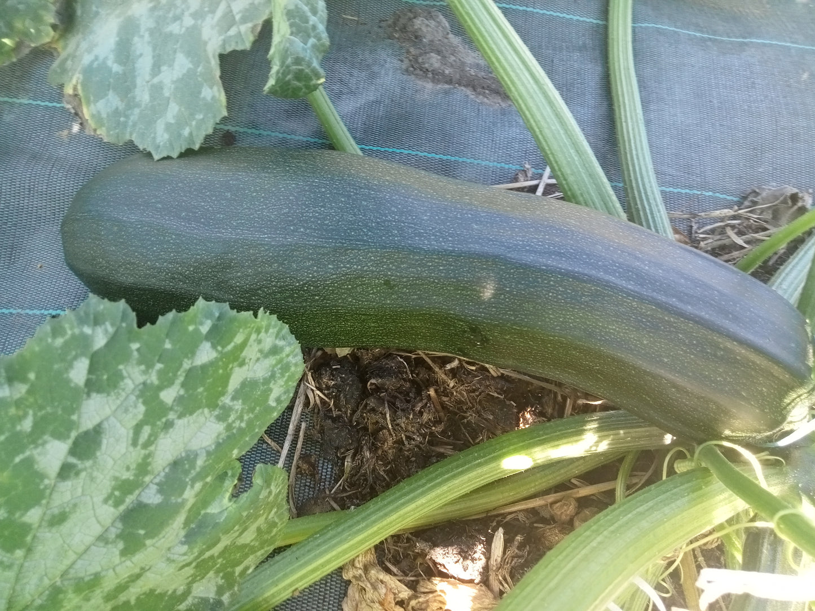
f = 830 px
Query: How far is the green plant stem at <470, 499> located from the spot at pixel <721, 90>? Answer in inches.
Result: 11.0
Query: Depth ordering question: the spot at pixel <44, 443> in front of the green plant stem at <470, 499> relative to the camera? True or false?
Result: True
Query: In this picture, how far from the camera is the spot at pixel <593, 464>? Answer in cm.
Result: 40.2
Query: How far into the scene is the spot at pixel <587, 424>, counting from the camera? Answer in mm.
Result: 378
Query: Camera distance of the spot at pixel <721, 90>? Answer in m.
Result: 0.481
